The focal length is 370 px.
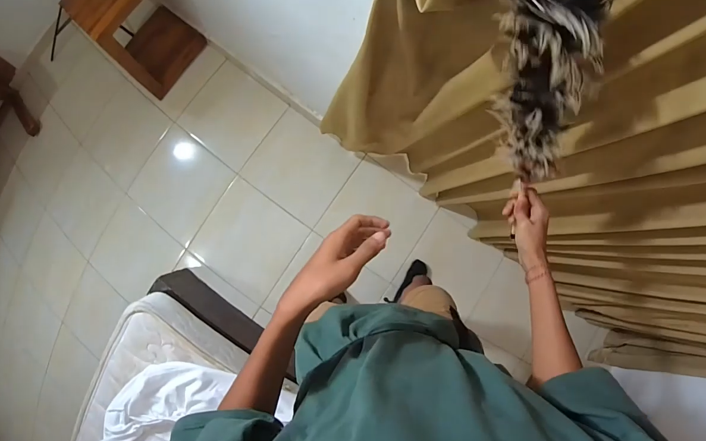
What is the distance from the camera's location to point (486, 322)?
57.07 inches

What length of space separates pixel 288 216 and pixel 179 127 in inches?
26.14

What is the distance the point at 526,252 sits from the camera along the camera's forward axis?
545 millimetres

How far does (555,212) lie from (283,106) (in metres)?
1.19

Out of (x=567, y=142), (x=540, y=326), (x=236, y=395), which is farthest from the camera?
(x=567, y=142)

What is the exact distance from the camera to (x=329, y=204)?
60.21 inches

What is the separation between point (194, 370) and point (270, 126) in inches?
40.99

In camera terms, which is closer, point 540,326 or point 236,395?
point 236,395

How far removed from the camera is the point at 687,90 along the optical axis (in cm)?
29.7

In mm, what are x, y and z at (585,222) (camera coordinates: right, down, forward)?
(561, 21, 764)

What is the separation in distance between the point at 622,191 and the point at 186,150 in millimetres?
1630

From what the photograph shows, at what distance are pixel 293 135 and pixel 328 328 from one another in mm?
1071

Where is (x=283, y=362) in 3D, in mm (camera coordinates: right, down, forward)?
(-92, 182, 438)

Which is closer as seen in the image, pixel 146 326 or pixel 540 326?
pixel 540 326

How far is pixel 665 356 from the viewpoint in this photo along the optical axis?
1.15 m

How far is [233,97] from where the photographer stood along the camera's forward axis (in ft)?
5.00

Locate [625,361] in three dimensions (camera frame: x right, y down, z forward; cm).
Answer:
(146.8, 87.3, 152.8)

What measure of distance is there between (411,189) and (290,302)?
1.22 metres

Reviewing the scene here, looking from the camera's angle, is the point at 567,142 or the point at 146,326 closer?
the point at 567,142

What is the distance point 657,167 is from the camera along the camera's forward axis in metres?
0.44

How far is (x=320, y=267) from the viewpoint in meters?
0.43

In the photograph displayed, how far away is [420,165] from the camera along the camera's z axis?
1464 millimetres

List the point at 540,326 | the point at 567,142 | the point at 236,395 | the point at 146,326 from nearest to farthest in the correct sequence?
the point at 236,395
the point at 540,326
the point at 567,142
the point at 146,326
